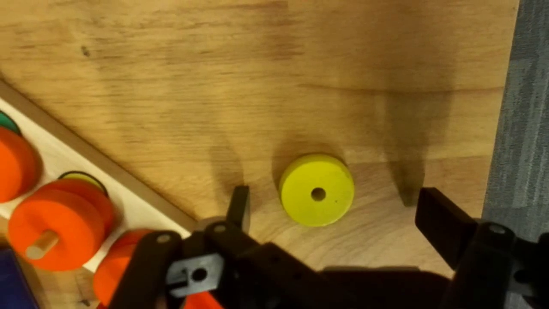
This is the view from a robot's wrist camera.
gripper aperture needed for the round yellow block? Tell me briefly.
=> Probably around 3.6 cm.
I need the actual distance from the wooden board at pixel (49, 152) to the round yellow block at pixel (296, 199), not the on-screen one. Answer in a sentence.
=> The distance is about 11.6 cm.
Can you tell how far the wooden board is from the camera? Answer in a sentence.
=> It's roughly 14.4 cm from the lens.
